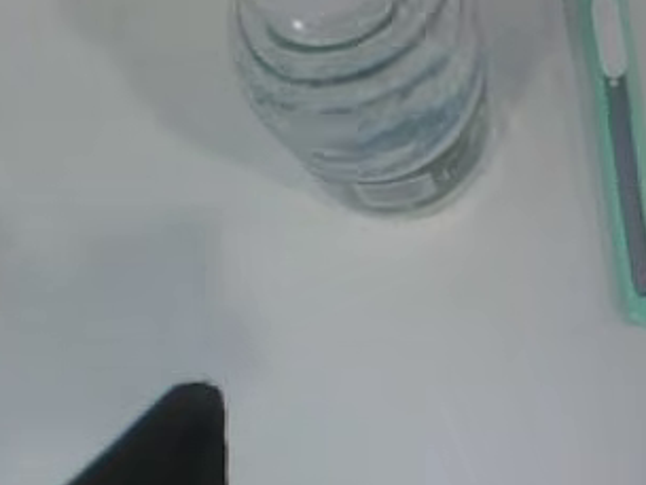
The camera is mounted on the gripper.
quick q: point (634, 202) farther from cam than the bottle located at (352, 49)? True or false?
true

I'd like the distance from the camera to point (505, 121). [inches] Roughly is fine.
13 inches

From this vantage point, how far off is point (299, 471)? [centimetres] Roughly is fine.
34 centimetres

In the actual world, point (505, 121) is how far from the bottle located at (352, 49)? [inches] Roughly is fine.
6 inches

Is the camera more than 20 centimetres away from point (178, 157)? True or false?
true

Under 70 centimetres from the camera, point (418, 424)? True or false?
true

